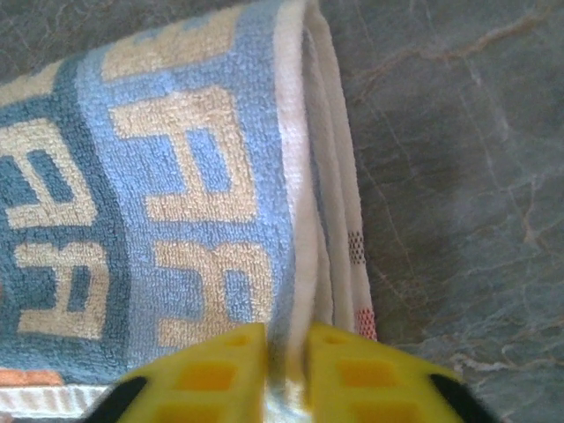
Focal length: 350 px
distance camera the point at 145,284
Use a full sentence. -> Measured from the camera, the point at 145,284 is 11.0 cm away.
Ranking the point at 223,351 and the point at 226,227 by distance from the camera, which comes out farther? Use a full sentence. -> Of the point at 223,351 and the point at 226,227, the one farther from the camera is the point at 226,227.
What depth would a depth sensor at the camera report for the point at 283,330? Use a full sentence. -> The image puts the point at 283,330 at a depth of 8.2 cm.
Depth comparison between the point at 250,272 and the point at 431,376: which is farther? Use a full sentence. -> Between the point at 250,272 and the point at 431,376, the object deeper in the scene is the point at 250,272.
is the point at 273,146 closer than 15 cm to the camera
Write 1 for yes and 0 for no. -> 1
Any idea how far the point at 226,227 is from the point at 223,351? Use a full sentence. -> Going straight from the point at 226,227 to the point at 223,351 covers 3.4 cm.
